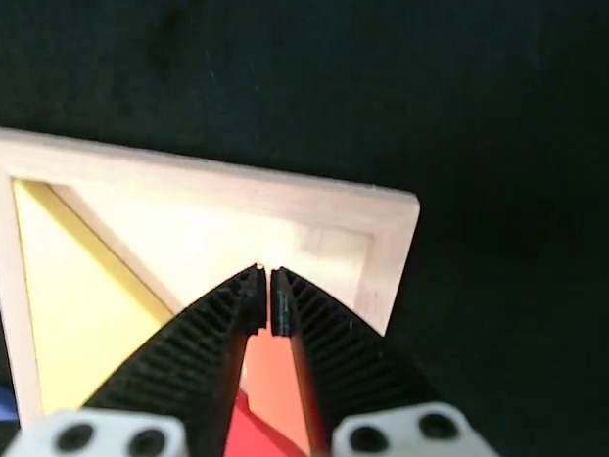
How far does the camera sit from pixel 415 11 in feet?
0.36

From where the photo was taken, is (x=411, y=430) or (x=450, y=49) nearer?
(x=411, y=430)

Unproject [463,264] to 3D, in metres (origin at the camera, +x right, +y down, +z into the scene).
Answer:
(0.050, 0.011, 0.142)

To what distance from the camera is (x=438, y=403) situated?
0.08 metres

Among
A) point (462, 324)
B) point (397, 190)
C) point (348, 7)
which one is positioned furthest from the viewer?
point (462, 324)

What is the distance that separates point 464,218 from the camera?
135 millimetres

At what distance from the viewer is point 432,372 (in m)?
0.16

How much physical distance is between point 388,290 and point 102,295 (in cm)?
9.3

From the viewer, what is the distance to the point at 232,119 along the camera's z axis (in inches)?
4.88

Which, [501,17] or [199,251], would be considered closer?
[501,17]

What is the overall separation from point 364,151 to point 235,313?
58 millimetres

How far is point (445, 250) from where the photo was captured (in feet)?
0.46

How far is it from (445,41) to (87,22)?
0.09m

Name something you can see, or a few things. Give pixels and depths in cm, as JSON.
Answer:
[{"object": "yellow triangle", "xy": [77, 297], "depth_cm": 14.6}]

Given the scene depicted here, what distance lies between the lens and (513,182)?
130mm

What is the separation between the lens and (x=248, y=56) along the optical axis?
0.12m

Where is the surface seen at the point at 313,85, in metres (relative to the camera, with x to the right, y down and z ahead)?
(0.002, -0.039, 0.119)
